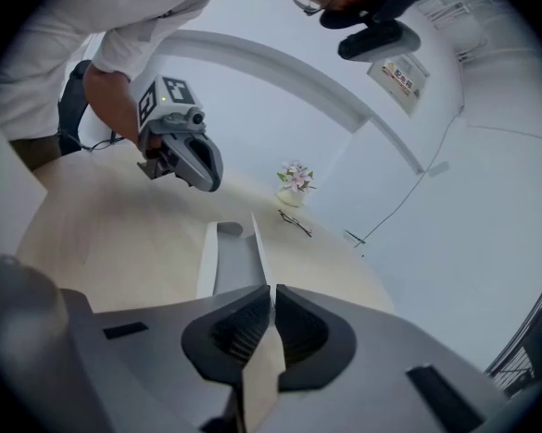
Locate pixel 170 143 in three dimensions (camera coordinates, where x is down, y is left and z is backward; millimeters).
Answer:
(-97, 134, -154)

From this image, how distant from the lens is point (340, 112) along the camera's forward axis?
79.2 centimetres

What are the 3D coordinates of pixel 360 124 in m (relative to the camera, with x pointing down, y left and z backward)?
(-0.665, -0.637, -0.791)

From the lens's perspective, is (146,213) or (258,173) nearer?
(146,213)

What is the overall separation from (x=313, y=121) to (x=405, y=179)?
2.802 feet

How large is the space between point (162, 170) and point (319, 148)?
38.44 inches

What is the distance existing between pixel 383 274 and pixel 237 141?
5.237 ft

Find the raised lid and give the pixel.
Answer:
(255, 238)

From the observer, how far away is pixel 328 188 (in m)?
0.944

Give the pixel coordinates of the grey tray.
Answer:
[228,260]

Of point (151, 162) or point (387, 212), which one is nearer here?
point (151, 162)

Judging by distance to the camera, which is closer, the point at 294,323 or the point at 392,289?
the point at 294,323

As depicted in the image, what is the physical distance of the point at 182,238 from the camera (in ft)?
0.631

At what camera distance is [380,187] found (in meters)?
0.875

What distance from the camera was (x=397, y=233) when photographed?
0.969 meters

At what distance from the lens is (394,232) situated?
98.2cm

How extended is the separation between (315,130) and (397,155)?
2.122 feet

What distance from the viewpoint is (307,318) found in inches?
2.65

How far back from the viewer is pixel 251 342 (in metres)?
0.076
